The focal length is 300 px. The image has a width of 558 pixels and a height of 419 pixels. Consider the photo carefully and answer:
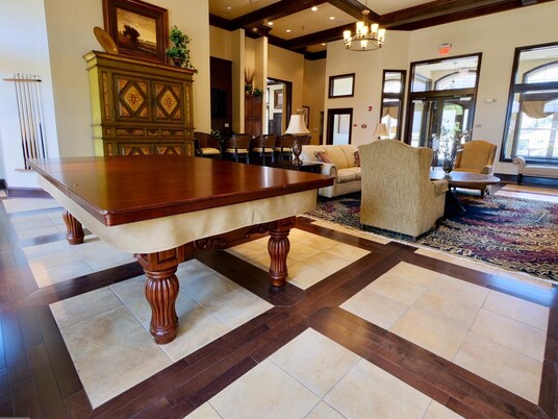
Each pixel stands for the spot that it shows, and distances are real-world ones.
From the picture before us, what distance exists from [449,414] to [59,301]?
7.37 feet

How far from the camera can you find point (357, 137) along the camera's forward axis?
9.50m

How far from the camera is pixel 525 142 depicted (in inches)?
299

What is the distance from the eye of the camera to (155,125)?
4851mm

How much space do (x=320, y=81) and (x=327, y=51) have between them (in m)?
1.53

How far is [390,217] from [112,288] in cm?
270

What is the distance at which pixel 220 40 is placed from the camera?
26.9 ft

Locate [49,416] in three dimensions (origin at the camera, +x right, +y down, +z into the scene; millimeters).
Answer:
(-876, 785, 1195)

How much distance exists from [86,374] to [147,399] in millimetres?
347

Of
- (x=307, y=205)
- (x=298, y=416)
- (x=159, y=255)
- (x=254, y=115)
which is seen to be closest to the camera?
(x=298, y=416)

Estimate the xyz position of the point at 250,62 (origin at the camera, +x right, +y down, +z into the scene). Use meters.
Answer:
(-0.90, -4.67, 9.16)

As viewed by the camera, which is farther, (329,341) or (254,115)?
(254,115)

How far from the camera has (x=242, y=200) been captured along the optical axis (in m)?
1.52

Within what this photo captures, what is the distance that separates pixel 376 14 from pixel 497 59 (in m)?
3.30

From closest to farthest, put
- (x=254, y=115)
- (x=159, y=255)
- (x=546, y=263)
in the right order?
(x=159, y=255)
(x=546, y=263)
(x=254, y=115)

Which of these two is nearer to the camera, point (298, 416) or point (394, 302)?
point (298, 416)

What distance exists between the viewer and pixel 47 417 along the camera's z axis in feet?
3.90

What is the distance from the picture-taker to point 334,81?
9810 millimetres

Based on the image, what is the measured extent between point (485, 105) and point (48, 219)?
31.5ft

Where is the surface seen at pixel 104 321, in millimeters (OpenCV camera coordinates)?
(-1015, 645, 1787)

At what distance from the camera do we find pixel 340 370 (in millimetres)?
1452

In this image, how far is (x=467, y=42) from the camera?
7606 mm

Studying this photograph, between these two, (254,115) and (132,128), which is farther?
(254,115)
